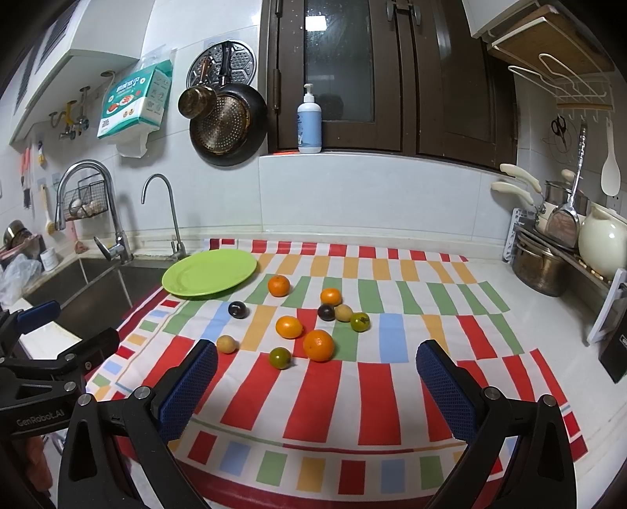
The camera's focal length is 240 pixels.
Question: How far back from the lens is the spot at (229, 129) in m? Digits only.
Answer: 0.482

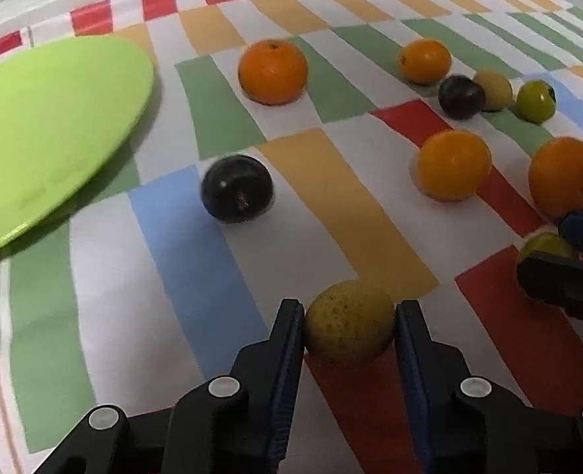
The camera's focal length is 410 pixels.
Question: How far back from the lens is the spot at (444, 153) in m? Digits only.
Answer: 0.163

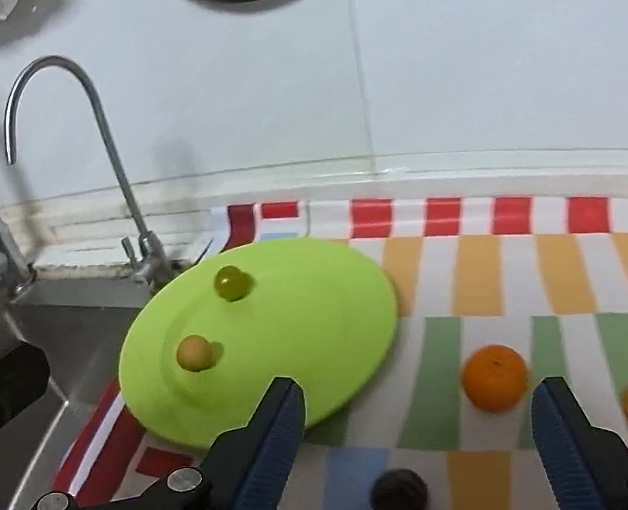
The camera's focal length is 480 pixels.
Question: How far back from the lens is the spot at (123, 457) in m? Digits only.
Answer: 0.296

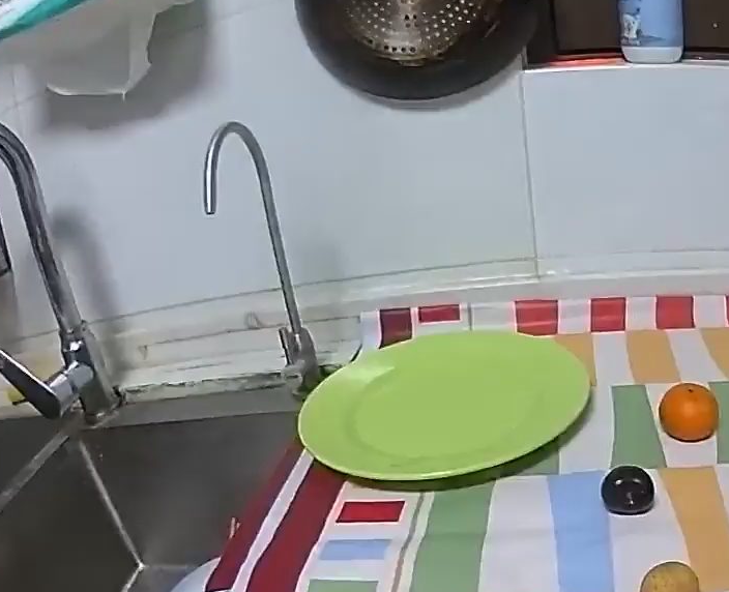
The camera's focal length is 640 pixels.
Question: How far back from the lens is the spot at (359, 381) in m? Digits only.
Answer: 0.528

